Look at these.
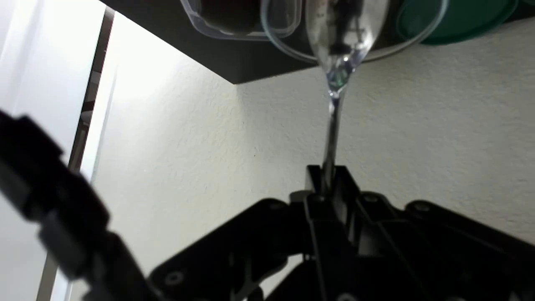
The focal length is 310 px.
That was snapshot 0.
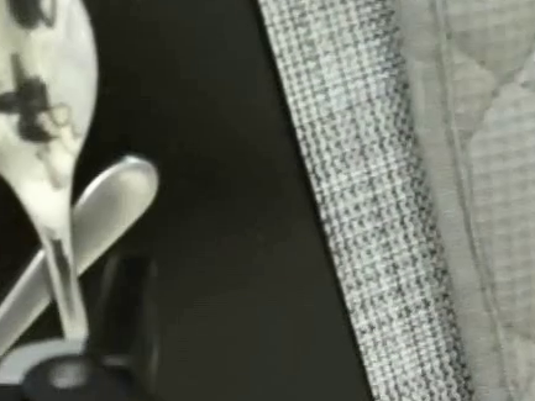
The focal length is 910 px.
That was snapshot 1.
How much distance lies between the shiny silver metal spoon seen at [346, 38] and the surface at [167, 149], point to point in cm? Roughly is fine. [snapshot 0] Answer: ~41 centimetres
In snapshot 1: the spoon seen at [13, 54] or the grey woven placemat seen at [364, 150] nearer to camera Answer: the spoon
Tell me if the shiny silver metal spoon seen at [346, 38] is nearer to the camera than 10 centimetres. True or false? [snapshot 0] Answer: false
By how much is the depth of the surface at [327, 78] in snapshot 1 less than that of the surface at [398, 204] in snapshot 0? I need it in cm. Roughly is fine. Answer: 8 centimetres
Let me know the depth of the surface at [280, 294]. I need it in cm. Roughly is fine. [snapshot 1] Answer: ~23 centimetres
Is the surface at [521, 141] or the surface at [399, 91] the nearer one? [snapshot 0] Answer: the surface at [521, 141]
